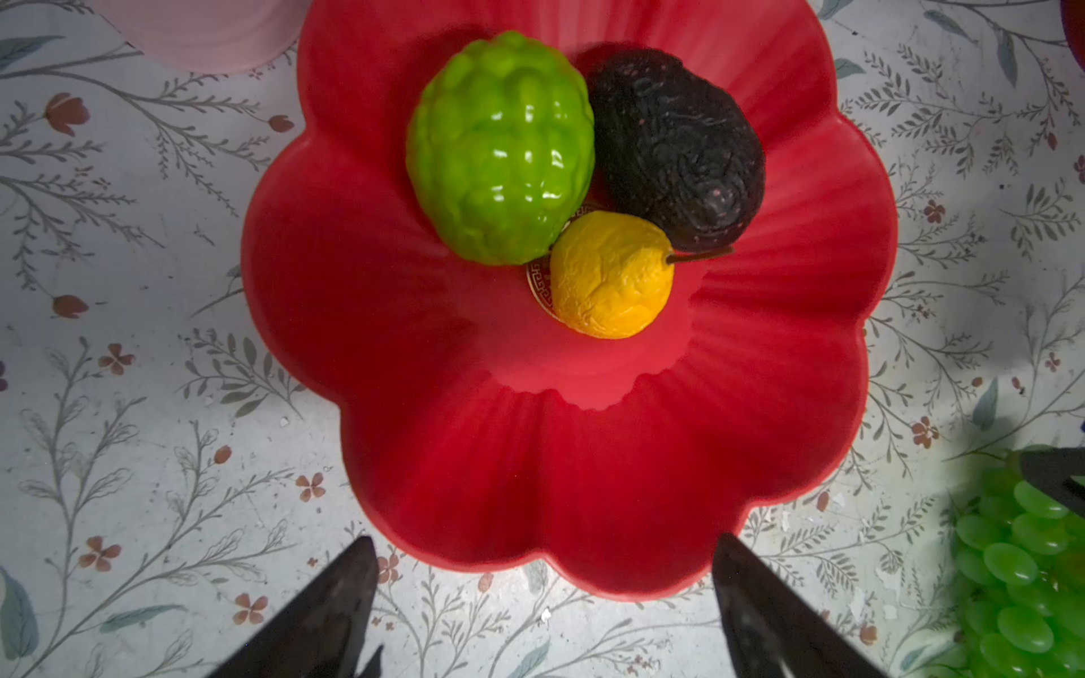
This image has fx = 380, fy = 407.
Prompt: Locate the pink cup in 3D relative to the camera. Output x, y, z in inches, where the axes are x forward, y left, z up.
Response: (5.9, 5.2, 4.4)

